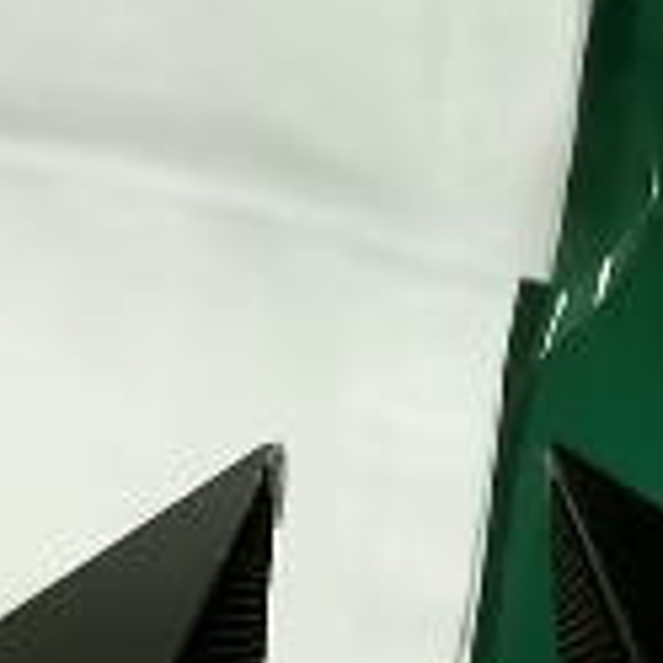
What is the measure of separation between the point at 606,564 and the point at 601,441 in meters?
0.10

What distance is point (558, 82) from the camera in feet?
0.68

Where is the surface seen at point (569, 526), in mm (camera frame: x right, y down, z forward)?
(30, 25, 155)

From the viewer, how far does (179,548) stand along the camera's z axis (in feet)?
0.43

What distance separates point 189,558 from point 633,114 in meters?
0.12

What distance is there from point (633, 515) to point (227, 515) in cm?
4.7

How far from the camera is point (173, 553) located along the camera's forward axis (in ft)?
0.43

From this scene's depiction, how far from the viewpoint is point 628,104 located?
0.21 m

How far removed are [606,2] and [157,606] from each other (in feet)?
0.42

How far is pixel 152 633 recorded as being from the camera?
114mm

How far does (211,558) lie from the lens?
13.1 centimetres

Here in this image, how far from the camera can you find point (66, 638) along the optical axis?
110 millimetres

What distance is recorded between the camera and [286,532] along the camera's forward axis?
0.27 metres

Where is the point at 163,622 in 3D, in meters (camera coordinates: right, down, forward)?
(-0.016, 0.027, 0.116)

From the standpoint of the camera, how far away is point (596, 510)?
0.15 m

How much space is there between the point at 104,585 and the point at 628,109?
0.420 ft

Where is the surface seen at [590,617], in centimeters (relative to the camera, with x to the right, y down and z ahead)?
(3.1, 3.5, 14.9)
